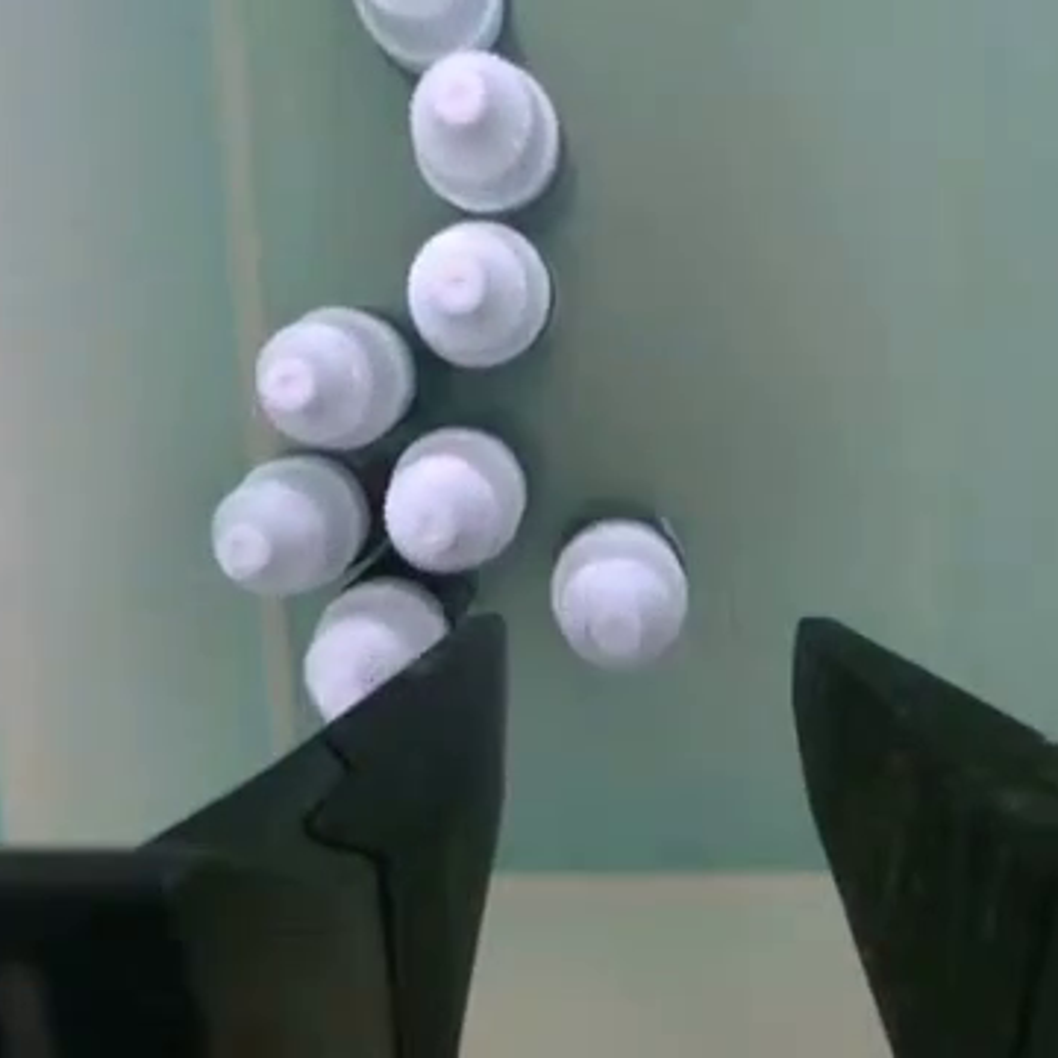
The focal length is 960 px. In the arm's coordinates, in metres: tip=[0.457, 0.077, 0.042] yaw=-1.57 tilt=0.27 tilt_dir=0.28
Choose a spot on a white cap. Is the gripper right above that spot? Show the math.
White cap: at (480, 292)
Where the gripper would land: (647, 671)
Gap right in the picture ~ -0.020 m
Gap up in the picture ~ 0.045 m
Picture right, in the arm's axes = (cos(yaw), sin(yaw)) = (cos(-1.57), sin(-1.57)) = (0.001, -1.000)
Picture up, in the arm's axes = (-sin(yaw), cos(yaw)) = (1.000, 0.001)
Move = gap right * picture right + gap up * picture up = -0.020 * (0.001, -1.000) + 0.045 * (1.000, 0.001) = (0.045, 0.020) m
Goal = tip + move = (0.457, 0.077) + (0.045, 0.020) = (0.502, 0.097) m
Distance to move = sqrt(0.045**2 + 0.020**2) = 0.049 m
Lined up (within 0.02 m)? 0.049 >= 0.02, so no
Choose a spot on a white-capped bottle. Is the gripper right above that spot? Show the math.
White-capped bottle: at (289, 527)
Where the gripper would land: (647, 671)
Gap right in the picture ~ -0.042 m
Gap up in the picture ~ 0.018 m
Picture right, in the arm's axes = (cos(yaw), sin(yaw)) = (cos(-1.57), sin(-1.57)) = (0.001, -1.000)
Picture up, in the arm's axes = (-sin(yaw), cos(yaw)) = (1.000, 0.001)
Move = gap right * picture right + gap up * picture up = -0.042 * (0.001, -1.000) + 0.018 * (1.000, 0.001) = (0.018, 0.042) m
Goal = tip + move = (0.457, 0.077) + (0.018, 0.042) = (0.475, 0.119) m
Distance to move = sqrt(0.018**2 + 0.042**2) = 0.046 m
Lined up (within 0.02 m)? 0.046 >= 0.02, so no
